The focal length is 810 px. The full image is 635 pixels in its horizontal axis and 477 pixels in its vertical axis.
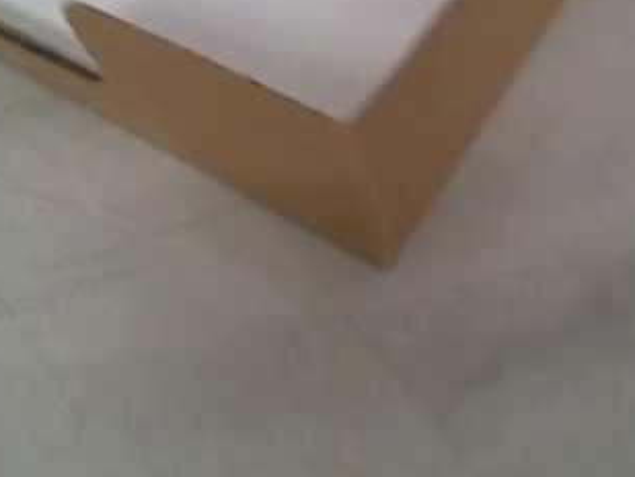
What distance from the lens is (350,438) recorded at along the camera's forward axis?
0.516 ft

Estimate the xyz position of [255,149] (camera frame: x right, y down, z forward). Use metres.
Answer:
(-0.011, -0.017, 0.150)

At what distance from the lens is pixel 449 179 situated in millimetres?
175

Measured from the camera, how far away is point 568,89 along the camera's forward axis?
0.180 meters

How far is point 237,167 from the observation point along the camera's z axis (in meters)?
0.166

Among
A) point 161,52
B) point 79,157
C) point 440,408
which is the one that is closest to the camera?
point 161,52

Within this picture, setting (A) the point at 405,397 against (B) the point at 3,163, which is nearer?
(A) the point at 405,397

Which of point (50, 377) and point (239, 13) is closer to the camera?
point (239, 13)

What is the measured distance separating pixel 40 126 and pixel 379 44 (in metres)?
0.099

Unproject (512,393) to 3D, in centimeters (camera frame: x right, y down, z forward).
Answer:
(3.8, 3.0, 15.5)

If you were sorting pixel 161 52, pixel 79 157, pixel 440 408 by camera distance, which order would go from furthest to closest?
pixel 79 157
pixel 440 408
pixel 161 52

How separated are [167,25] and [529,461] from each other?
106 millimetres

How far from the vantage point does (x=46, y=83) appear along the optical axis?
7.97 inches

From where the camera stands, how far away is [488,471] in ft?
0.493

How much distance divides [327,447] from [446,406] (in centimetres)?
2.4

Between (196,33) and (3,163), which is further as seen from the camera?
(3,163)

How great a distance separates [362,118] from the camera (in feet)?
0.393

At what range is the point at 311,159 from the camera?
0.455 ft

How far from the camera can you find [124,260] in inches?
7.16

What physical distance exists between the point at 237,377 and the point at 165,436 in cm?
1.8

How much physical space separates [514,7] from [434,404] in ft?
0.260

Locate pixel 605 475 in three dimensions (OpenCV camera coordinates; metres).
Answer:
(0.053, 0.043, 0.146)
